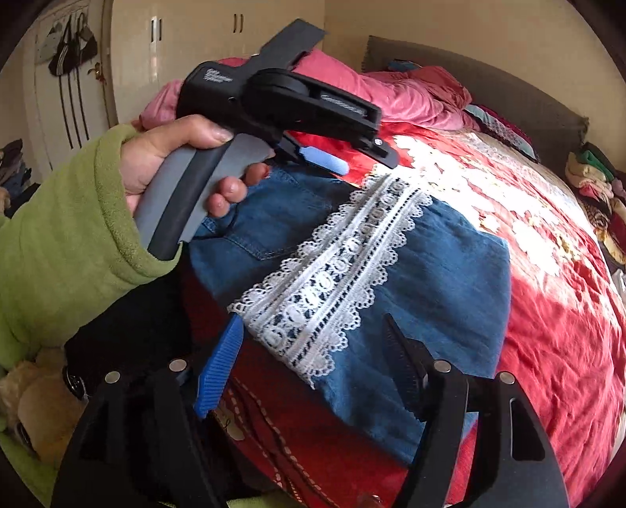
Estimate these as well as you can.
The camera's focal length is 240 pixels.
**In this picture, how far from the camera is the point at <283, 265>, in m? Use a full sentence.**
Relative to the camera, the point at <283, 265> sits at a depth of 0.175 m.

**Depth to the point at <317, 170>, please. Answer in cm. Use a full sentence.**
The point at <317, 170> has a depth from the camera of 26.2 cm.

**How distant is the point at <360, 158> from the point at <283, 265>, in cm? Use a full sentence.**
distance from the point at <283, 265> to the point at <360, 158> is roughly 25.4 cm

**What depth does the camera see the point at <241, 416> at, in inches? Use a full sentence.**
From the lens, the point at <241, 416> is about 6.0 in away.

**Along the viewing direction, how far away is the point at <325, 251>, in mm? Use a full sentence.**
The estimated depth of the point at <325, 251> from the camera is 182 mm.

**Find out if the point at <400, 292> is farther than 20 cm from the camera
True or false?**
false

